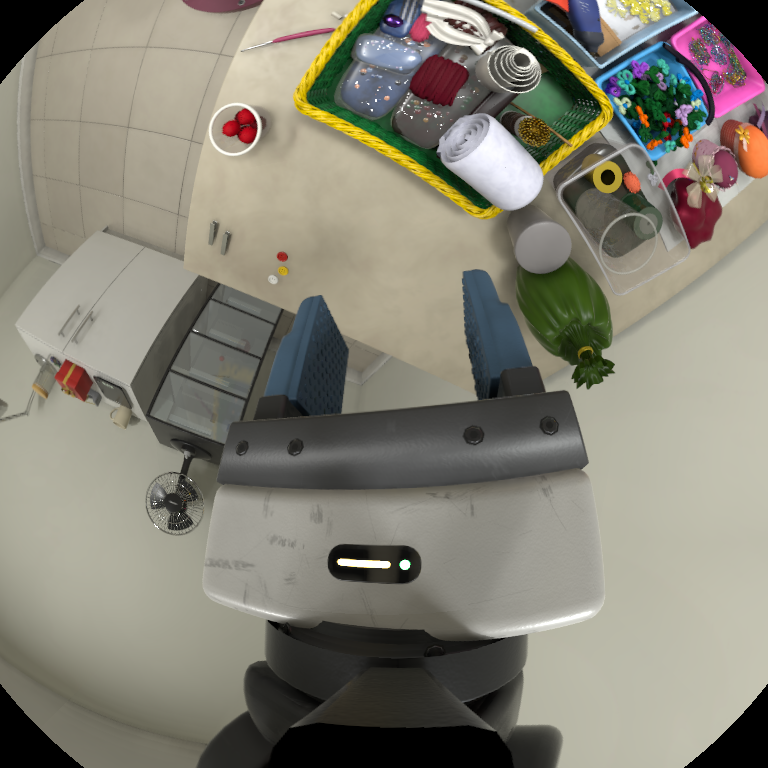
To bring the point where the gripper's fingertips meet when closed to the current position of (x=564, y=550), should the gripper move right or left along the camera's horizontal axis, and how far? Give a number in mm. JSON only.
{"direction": "right", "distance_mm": 28}

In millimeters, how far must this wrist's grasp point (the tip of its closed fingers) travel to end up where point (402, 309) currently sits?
457

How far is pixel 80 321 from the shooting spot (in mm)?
760

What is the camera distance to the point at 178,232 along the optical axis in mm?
1110

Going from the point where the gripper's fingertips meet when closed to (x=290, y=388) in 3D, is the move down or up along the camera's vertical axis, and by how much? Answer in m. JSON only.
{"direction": "down", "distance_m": 0.032}

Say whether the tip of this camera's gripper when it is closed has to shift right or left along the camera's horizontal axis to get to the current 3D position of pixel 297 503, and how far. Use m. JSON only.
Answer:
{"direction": "left", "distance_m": 0.026}

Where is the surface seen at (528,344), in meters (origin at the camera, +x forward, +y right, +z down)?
(0.615, 0.332, -0.091)

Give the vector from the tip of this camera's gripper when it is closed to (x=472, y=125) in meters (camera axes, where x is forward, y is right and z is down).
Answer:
(0.095, 0.090, -0.251)

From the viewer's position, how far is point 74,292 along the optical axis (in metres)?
0.764

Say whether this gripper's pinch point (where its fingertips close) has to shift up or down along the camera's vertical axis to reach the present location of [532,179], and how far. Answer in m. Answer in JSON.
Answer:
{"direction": "up", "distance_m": 0.192}

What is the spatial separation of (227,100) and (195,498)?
1.247 meters

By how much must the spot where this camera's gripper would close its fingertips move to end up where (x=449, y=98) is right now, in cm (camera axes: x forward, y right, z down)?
(8.0, 6.5, -28.2)

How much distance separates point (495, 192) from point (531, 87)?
0.451ft

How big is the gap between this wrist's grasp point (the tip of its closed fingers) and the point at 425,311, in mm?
461

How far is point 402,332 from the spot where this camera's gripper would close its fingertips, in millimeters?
503

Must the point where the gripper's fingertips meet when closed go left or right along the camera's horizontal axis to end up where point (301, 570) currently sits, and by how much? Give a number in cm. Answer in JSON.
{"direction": "left", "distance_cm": 2.4}

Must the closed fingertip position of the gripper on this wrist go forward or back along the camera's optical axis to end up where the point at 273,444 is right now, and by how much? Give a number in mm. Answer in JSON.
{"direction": "back", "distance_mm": 55}

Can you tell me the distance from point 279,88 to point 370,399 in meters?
1.628

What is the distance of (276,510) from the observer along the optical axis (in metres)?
0.061

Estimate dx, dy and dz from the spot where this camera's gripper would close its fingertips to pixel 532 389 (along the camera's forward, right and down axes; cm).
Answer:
(-5.8, 3.2, 3.2)
